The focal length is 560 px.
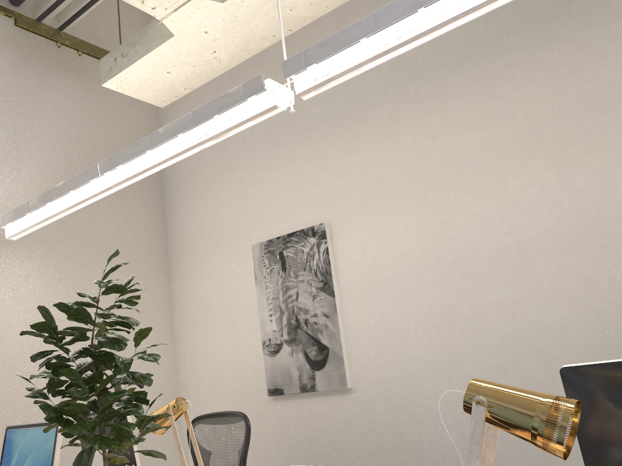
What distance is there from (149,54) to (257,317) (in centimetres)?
216

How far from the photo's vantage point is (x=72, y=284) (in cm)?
433

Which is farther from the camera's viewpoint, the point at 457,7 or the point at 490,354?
the point at 490,354

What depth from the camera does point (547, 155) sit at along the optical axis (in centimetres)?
321

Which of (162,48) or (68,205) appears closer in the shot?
(162,48)

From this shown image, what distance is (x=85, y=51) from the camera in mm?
4687

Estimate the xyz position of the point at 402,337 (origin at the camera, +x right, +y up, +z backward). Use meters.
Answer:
(0.60, -0.69, -3.63)

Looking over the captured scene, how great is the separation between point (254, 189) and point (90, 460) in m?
2.33

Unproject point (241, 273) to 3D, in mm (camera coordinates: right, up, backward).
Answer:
(-565, -335, -4558)

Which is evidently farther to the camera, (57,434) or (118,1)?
(118,1)

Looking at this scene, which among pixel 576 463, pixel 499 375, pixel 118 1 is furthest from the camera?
pixel 118 1

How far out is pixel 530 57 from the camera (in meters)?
3.34

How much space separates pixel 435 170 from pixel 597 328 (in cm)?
135

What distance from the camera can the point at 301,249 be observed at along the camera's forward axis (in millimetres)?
4153

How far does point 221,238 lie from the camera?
15.6ft

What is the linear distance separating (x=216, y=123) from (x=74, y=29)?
3.18 meters

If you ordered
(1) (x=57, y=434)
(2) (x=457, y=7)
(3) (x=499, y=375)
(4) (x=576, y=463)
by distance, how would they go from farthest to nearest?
(3) (x=499, y=375) → (4) (x=576, y=463) → (1) (x=57, y=434) → (2) (x=457, y=7)

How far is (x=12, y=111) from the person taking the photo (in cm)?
430

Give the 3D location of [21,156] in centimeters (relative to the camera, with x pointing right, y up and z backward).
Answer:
(-220, 58, -426)

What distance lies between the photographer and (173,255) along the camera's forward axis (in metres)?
5.10

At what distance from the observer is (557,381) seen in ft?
9.97

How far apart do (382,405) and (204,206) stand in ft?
7.71

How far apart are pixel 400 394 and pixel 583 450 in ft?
6.40
